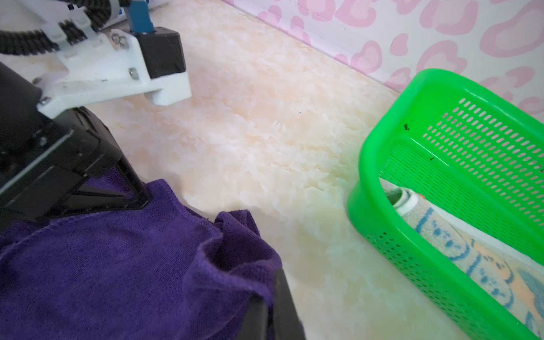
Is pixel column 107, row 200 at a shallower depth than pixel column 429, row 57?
yes
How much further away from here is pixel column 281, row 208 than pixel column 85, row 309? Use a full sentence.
With pixel column 85, row 309 set to zero depth, pixel column 281, row 208 sits at 8.2 cm.
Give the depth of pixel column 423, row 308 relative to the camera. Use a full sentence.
Looking through the camera, pixel column 423, row 308 is about 22.2 cm away.
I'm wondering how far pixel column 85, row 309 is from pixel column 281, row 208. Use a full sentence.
Going straight from pixel column 281, row 208 to pixel column 85, row 309 covers 19.4 cm.
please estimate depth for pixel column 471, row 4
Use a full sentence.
Pixel column 471, row 4 sits 29.7 cm from the camera.
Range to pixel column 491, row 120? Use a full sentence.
The distance between the lens and pixel column 491, row 120 is 26.4 cm.
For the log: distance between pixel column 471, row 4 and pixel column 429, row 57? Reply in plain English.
Straight-line distance, pixel column 471, row 4 to pixel column 429, row 57: 7.7 cm.
